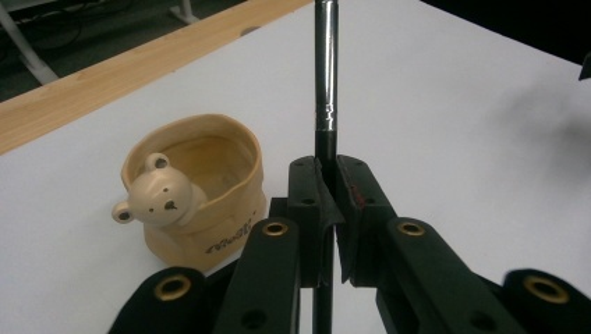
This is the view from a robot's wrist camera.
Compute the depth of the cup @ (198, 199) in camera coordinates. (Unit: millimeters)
154mm
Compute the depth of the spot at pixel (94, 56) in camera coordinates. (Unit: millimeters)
1415mm
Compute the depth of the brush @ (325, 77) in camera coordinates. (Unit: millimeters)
86mm
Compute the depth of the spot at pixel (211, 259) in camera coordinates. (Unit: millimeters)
195mm
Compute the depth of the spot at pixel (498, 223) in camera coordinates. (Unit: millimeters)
254mm
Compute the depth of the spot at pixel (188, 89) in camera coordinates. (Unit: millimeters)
318mm
